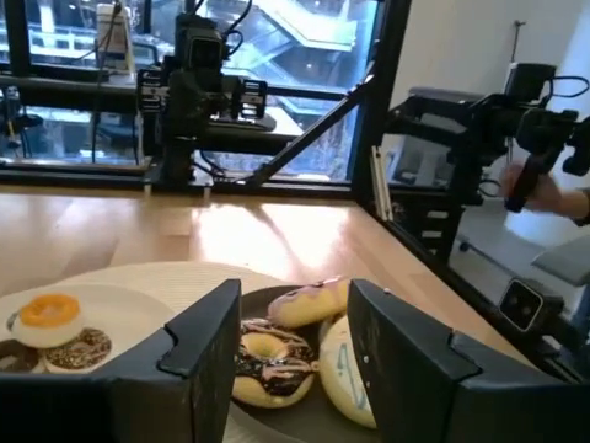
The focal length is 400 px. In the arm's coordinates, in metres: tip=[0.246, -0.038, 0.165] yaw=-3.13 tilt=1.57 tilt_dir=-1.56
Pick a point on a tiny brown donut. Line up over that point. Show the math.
Tiny brown donut: pixel (76, 357)
Spot straight below the gripper: below the picture
Offset right in the picture ≈ -0.128 m
Offset up in the picture ≈ 0.139 m
Picture right, in the arm's axes = (cos(yaw), sin(yaw)) = (cos(-3.13), sin(-3.13)) = (-1.000, -0.012)
Picture up, in the arm's axes = (-sin(yaw), cos(yaw)) = (0.012, -1.000)
Move = offset right * picture right + offset up * picture up = -0.128 * (-1.000, -0.012) + 0.139 * (0.012, -1.000) = (0.130, -0.137) m
Goal = tip + move = (0.246, -0.038) + (0.130, -0.137) = (0.376, -0.175) m
Distance to move = sqrt(0.130^2 + (-0.137)^2) = 0.189 m
Lined up to begin with (within 0.02 m)? 0.189 >= 0.02, so no
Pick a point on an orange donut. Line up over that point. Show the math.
Orange donut: pixel (52, 309)
Spot straight below the gripper: below the picture
Offset right in the picture ≈ -0.153 m
Offset up in the picture ≈ 0.158 m
Picture right, in the arm's axes = (cos(yaw), sin(yaw)) = (cos(-3.13), sin(-3.13)) = (-1.000, -0.012)
Picture up, in the arm's axes = (-sin(yaw), cos(yaw)) = (0.012, -1.000)
Move = offset right * picture right + offset up * picture up = -0.153 * (-1.000, -0.012) + 0.158 * (0.012, -1.000) = (0.155, -0.156) m
Goal = tip + move = (0.246, -0.038) + (0.155, -0.156) = (0.401, -0.194) m
Distance to move = sqrt(0.155^2 + (-0.156)^2) = 0.220 m
Lined up to begin with (within 0.02 m)? 0.220 >= 0.02, so no
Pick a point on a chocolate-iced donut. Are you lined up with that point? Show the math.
Chocolate-iced donut: pixel (7, 356)
Spot straight below the gripper: below the picture
Offset right in the picture ≈ -0.174 m
Offset up in the picture ≈ 0.134 m
Picture right, in the arm's axes = (cos(yaw), sin(yaw)) = (cos(-3.13), sin(-3.13)) = (-1.000, -0.012)
Picture up, in the arm's axes = (-sin(yaw), cos(yaw)) = (0.012, -1.000)
Move = offset right * picture right + offset up * picture up = -0.174 * (-1.000, -0.012) + 0.134 * (0.012, -1.000) = (0.176, -0.132) m
Goal = tip + move = (0.246, -0.038) + (0.176, -0.132) = (0.422, -0.170) m
Distance to move = sqrt(0.176^2 + (-0.132)^2) = 0.220 m
Lined up (within 0.02 m)? 0.220 >= 0.02, so no
